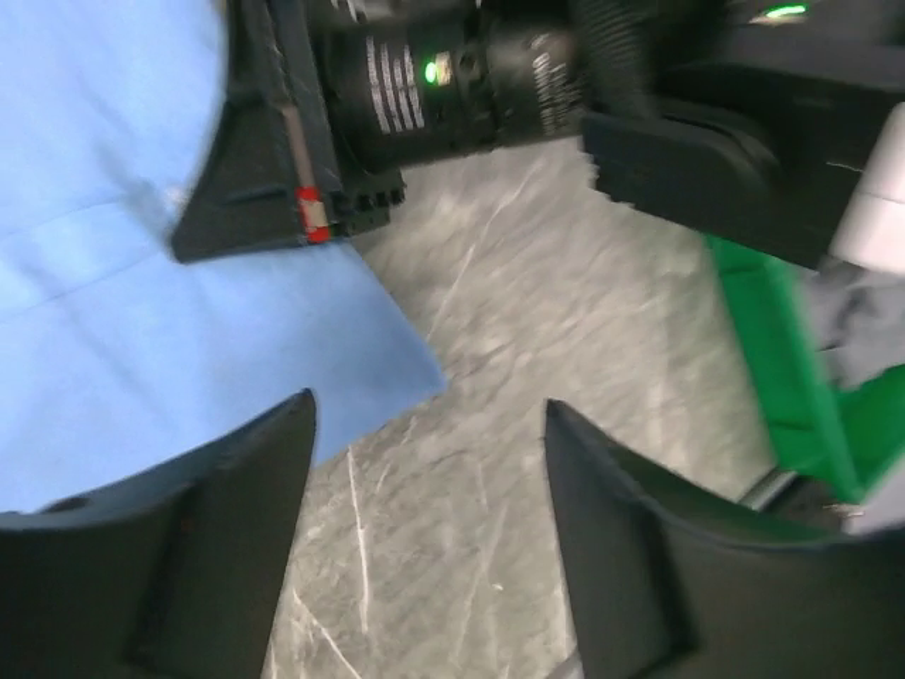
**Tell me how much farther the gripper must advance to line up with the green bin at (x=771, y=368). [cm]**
16.4 cm

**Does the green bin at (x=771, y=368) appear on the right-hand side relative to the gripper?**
Yes

